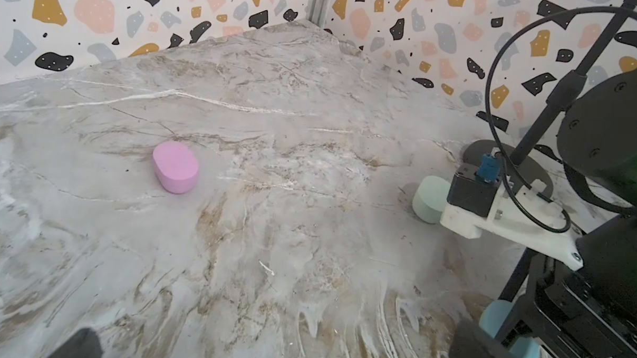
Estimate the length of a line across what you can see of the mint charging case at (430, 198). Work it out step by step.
True span: about 5.7 cm
Edge pixels: (422, 220), (439, 176)
Apparent span = sqrt((439 - 422)^2 + (220 - 176)^2) = 47 px
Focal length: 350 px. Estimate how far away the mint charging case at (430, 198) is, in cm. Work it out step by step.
Depth = focal length * true span / apparent span = 350 * 5.7 / 47 = 42.4 cm
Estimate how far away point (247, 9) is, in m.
0.72
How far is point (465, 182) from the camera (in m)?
0.28
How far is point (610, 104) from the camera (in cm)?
19.6
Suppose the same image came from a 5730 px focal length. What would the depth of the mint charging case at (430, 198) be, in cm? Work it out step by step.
Depth = focal length * true span / apparent span = 5730 * 5.7 / 47 = 694.9 cm
